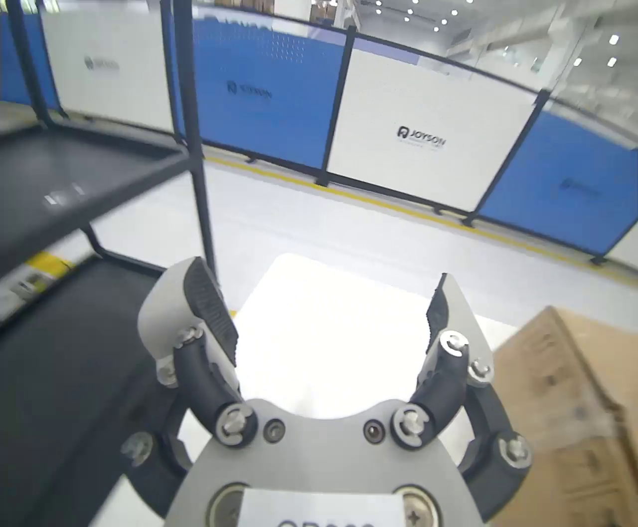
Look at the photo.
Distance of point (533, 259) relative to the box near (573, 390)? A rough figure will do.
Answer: 2.5 meters
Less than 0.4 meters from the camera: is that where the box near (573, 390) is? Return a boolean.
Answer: True
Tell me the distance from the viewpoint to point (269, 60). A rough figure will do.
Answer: 1.8 meters
